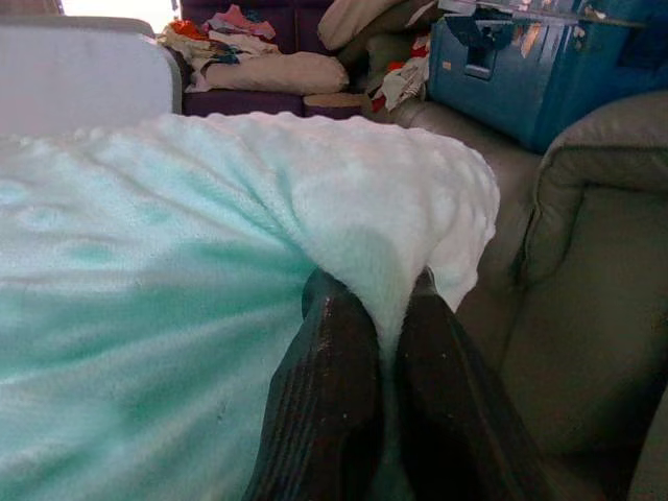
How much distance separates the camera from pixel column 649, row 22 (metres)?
Close to 0.519 metres.
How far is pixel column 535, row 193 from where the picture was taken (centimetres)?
Somewhere near 57.8 centimetres.
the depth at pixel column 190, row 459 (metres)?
Pixel column 190, row 459 sits about 0.077 metres away.
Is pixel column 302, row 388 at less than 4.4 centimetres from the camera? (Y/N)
N
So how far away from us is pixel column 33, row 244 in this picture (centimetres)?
Approximately 10.8 centimetres.
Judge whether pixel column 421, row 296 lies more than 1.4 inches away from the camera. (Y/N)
Y
